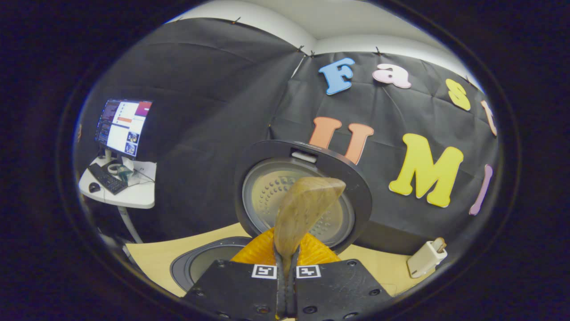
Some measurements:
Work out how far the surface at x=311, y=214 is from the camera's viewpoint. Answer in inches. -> 3.5 in
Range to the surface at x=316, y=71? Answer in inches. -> 30.9 in
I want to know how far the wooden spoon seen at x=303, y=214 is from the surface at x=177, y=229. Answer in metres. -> 1.224 m
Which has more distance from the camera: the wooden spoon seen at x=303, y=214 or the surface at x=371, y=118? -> the surface at x=371, y=118
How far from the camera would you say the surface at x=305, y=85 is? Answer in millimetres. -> 814 mm
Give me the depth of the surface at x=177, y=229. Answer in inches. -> 33.3 in
